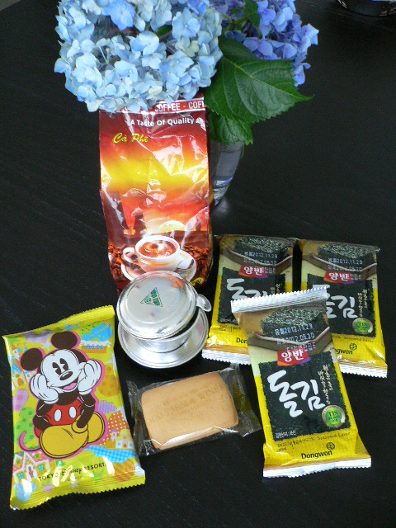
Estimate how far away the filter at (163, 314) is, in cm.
53.5
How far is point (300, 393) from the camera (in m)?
0.486
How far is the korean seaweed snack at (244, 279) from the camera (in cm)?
57.4
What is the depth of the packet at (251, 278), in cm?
57.4
